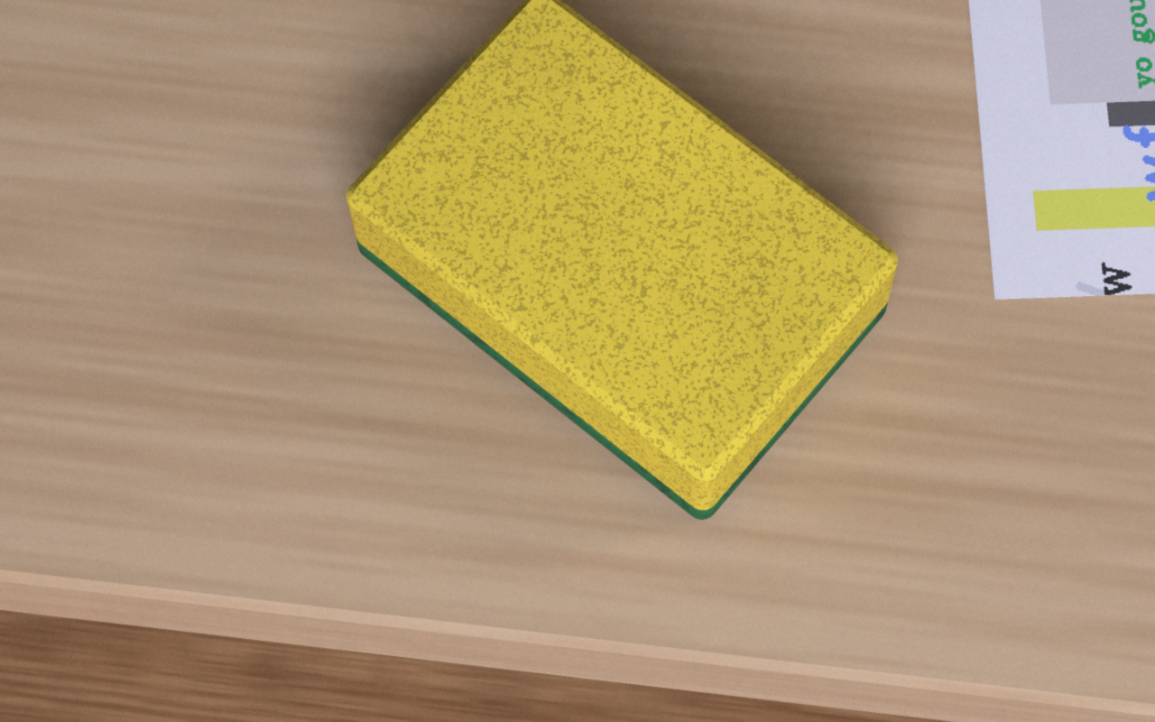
(1) Give me the depth of the sponge @ (622, 252).
Solution: 57.4 cm.
(2) Give me the depth of the spot at pixel (471, 105).
Solution: 58.6 cm.
(3) Give me the depth of the spot at pixel (750, 297).
Solution: 57.1 cm.
(4) Give me the depth of the spot at pixel (409, 167).
Solution: 58.2 cm.
(5) Give me the depth of the spot at pixel (727, 350).
Solution: 56.7 cm.
